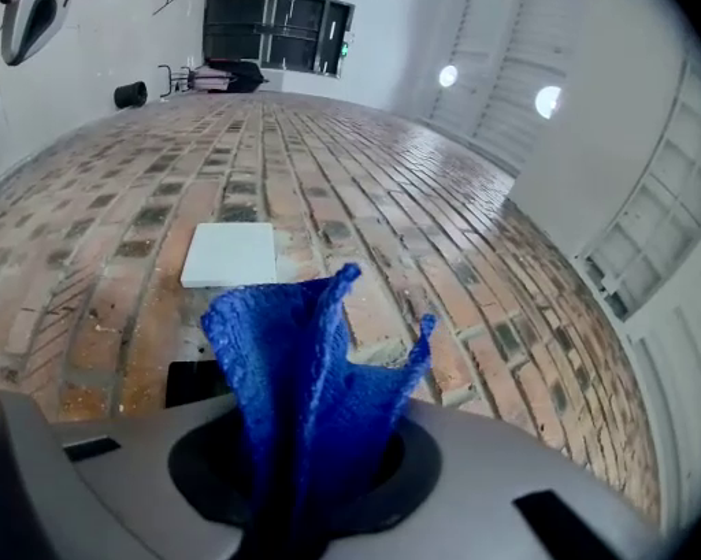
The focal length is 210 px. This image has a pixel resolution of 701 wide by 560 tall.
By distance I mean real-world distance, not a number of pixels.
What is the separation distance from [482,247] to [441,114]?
5.418m

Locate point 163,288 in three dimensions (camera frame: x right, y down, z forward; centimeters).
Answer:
(-16.7, 0.7, 14.1)

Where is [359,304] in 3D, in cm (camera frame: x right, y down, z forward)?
(0.9, 2.4, 19.9)

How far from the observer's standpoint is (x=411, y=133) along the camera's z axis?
1475mm

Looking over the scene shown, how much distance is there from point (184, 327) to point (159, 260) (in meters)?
0.090

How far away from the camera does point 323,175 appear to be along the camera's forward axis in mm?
382

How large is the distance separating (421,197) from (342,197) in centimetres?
20.5

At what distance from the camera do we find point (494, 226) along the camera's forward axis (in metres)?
0.484

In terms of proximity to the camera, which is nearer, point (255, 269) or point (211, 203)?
point (255, 269)

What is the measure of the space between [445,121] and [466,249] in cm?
532.4

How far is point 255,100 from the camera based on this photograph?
1.216 meters

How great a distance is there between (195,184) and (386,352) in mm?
367

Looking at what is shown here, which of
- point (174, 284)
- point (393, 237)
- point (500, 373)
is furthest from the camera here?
point (393, 237)

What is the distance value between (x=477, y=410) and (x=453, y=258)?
0.216 metres

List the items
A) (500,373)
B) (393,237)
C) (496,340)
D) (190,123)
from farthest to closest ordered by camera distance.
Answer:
(190,123) > (393,237) > (496,340) > (500,373)

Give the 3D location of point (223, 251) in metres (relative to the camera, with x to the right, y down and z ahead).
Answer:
(-0.125, -0.029, 0.179)

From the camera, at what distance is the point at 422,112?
410.2cm

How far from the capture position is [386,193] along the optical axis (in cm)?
39.9

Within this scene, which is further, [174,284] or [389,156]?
[389,156]

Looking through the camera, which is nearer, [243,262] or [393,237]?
[243,262]

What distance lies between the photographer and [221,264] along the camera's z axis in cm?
16.8

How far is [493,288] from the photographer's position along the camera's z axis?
0.967 ft

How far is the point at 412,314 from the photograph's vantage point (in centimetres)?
21.2
